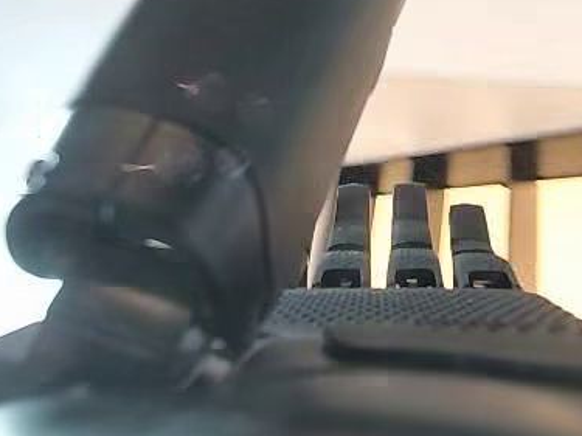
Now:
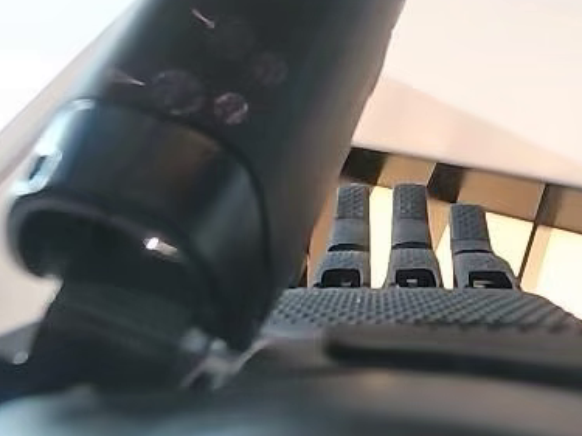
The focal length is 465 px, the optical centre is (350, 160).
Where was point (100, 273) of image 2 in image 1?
on the gripper
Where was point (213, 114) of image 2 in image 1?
on the gripper
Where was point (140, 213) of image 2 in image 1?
on the gripper
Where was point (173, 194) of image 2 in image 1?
on the gripper
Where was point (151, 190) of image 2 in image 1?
on the gripper
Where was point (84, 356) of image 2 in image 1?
on the gripper
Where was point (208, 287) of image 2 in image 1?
on the gripper
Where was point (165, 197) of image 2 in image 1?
on the gripper
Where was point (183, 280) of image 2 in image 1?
on the gripper
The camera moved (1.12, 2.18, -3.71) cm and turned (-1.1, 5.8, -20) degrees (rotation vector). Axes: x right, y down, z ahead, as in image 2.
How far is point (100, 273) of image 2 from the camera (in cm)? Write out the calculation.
Same point in image 1: it moves with the camera, so can't triangulate
Depth by eye ≈ 5.2 cm
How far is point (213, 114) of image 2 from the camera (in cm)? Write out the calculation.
Same point in image 1: it moves with the camera, so can't triangulate
Depth by eye ≈ 5.4 cm
